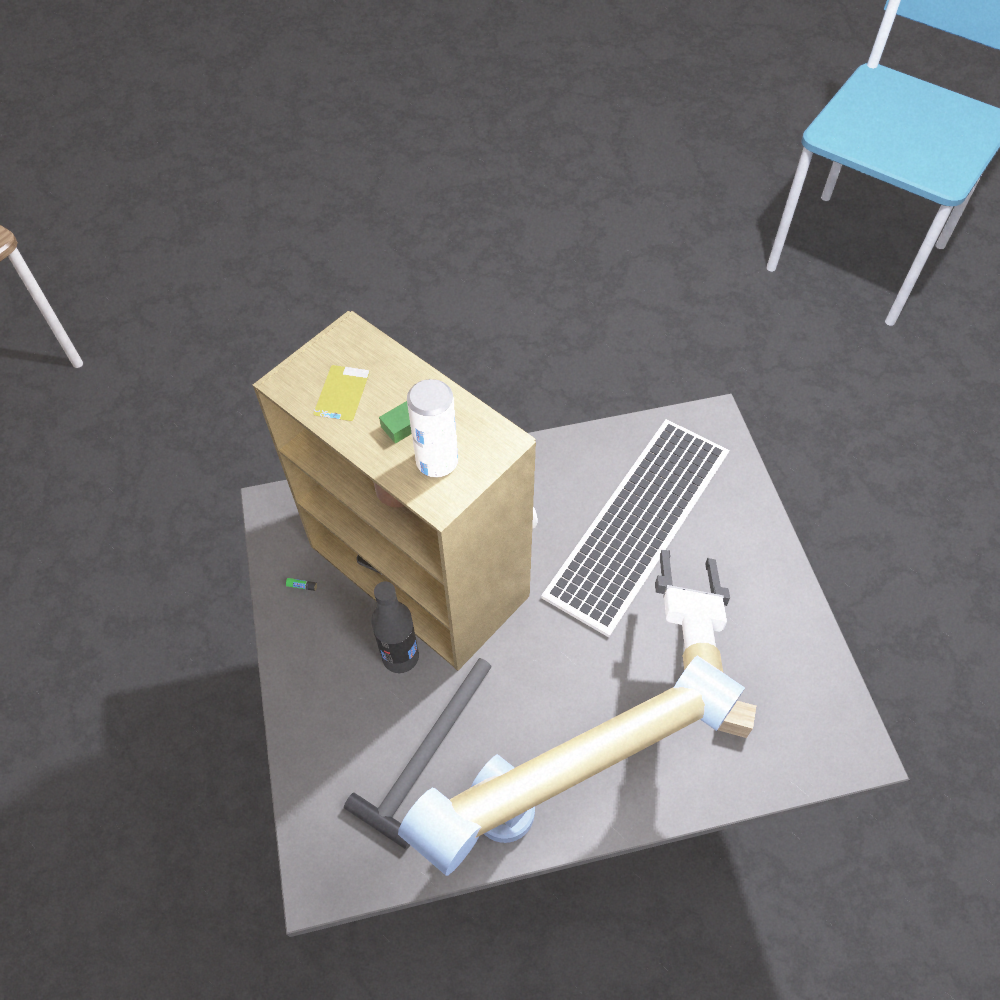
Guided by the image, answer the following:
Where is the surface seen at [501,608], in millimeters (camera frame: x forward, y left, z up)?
(1506, -2, -172)

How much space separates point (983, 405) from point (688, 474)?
134.2 centimetres

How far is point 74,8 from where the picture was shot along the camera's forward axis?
3.633 m

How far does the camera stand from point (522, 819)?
1361 mm

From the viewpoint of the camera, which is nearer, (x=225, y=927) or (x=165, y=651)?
(x=225, y=927)

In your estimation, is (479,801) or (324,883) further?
(324,883)

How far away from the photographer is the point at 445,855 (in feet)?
3.495

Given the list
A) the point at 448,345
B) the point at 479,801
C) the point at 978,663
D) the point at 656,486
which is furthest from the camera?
the point at 448,345

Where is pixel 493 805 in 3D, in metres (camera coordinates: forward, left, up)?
(1.104, 0.008, -0.354)

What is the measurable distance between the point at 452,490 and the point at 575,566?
47.6 centimetres

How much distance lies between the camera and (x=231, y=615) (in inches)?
89.46

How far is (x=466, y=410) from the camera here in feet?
4.077

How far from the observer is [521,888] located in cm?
194.1

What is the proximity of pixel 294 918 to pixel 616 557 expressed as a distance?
0.740 meters

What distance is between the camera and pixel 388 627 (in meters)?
1.387

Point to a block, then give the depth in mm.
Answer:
[739, 720], 1426 mm

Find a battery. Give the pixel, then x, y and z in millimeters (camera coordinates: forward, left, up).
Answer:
[301,584], at (1588, 331, -141)

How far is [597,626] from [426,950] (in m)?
0.822

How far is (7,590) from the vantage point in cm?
231.3
